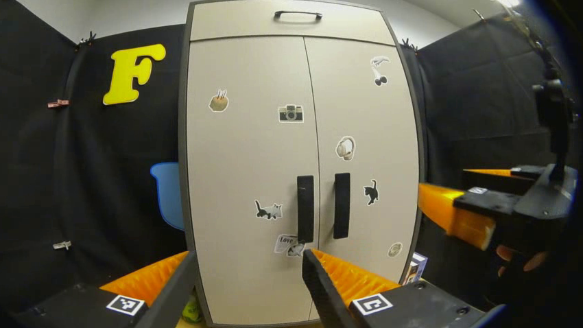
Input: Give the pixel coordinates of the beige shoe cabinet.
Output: (290, 160)
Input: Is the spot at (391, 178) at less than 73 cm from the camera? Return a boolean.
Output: True
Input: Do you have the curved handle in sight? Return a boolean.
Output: True
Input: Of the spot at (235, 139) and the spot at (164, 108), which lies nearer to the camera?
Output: The spot at (235, 139).
